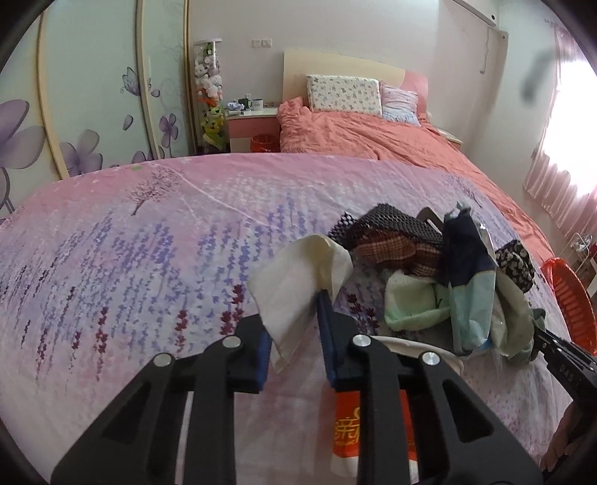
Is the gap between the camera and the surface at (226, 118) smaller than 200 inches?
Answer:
yes
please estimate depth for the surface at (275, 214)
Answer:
10.3 inches
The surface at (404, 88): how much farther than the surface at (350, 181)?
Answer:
56.2 inches
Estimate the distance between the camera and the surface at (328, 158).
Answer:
15.2 inches
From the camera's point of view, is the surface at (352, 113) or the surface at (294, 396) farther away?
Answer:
the surface at (352, 113)
